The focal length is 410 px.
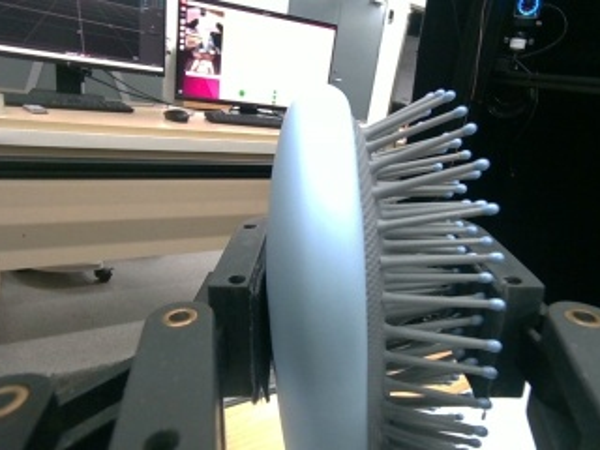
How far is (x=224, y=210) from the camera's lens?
4.561 feet

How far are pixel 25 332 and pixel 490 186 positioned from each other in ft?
5.394

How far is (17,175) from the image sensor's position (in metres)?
0.800

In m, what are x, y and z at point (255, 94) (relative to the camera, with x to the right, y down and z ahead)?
(-0.171, -0.510, 1.601)

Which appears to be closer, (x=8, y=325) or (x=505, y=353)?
(x=505, y=353)

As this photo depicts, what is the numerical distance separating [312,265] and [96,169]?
906mm

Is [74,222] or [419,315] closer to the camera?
[419,315]

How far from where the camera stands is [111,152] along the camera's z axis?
3.643 ft

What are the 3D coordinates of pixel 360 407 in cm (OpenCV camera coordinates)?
(1.0, 3.1, 6.8)

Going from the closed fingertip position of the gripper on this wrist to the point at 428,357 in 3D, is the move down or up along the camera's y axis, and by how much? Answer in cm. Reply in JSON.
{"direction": "down", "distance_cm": 2.0}

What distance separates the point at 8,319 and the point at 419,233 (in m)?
1.727

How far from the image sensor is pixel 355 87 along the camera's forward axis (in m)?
5.192

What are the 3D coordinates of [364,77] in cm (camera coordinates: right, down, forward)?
(83.7, -189.5, 520.1)

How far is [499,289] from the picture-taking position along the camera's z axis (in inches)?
3.14

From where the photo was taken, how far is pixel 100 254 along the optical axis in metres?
1.263

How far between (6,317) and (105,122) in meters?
0.823

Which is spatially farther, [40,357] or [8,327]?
[8,327]

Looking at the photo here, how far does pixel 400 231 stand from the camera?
9.1 cm

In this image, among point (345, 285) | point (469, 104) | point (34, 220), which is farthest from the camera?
point (469, 104)

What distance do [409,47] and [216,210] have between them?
465.9 cm

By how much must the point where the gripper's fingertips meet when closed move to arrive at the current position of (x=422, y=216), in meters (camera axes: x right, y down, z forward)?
(0.013, -0.009, -0.024)

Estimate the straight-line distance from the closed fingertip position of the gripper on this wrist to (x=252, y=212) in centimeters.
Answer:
134.1

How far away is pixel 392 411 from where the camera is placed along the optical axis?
0.078m

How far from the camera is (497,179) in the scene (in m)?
1.363

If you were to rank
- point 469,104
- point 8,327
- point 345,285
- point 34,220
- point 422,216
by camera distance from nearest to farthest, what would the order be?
point 345,285
point 422,216
point 34,220
point 469,104
point 8,327

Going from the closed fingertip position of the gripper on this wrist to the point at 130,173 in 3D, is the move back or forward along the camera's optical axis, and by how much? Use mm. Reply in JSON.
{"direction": "forward", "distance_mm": 780}

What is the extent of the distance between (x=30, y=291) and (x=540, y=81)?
1916 millimetres
